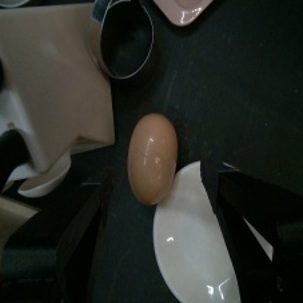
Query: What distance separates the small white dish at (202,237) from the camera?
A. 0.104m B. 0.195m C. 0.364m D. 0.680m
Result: B
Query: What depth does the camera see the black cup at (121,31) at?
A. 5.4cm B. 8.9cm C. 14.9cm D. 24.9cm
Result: D
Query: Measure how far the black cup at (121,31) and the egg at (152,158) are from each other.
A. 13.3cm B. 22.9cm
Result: A
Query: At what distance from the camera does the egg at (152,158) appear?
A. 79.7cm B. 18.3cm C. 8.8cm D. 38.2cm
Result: B
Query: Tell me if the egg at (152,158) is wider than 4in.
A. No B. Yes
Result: A
